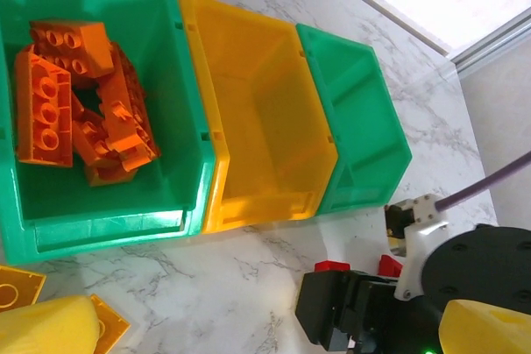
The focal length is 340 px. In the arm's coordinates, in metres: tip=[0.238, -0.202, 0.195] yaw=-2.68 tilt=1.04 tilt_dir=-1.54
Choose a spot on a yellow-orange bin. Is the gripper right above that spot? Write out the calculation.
Yellow-orange bin: at (258, 114)
Going straight down, the gripper lands at: (124, 330)
Gap right in the picture ≈ 0.106 m
Gap up in the picture ≈ 0.223 m
Picture right, in the arm's axes = (cos(yaw), sin(yaw)) = (cos(-2.68), sin(-2.68)) = (-0.895, -0.445)
Picture up, in the arm's axes = (-sin(yaw), cos(yaw)) = (0.445, -0.895)
Move = gap right × picture right + gap up × picture up = 0.106 × (-0.895, -0.445) + 0.223 × (0.445, -0.895) = (0.004, -0.247) m
Target = tip + move = (0.238, -0.202) + (0.004, -0.247) = (0.242, -0.449) m
Distance to move = √(0.004² + (-0.247)²) = 0.247 m
Lined up (within 0.02 m)? 0.247 ≥ 0.02, so no
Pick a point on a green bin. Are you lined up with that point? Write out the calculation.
Green bin: at (100, 223)
Going straight down, the gripper lands at: (124, 330)
Gap right in the picture ≈ -0.029 m
Gap up in the picture ≈ 0.061 m
Picture right, in the arm's axes = (cos(yaw), sin(yaw)) = (cos(-2.68), sin(-2.68)) = (-0.895, -0.445)
Picture up, in the arm's axes = (-sin(yaw), cos(yaw)) = (0.445, -0.895)
Move = gap right × picture right + gap up × picture up = -0.029 × (-0.895, -0.445) + 0.061 × (0.445, -0.895) = (0.053, -0.042) m
Target = tip + move = (0.238, -0.202) + (0.053, -0.042) = (0.291, -0.244) m
Distance to move = √(0.053² + (-0.042)²) = 0.068 m
Lined up (within 0.02 m)? 0.068 ≥ 0.02, so no
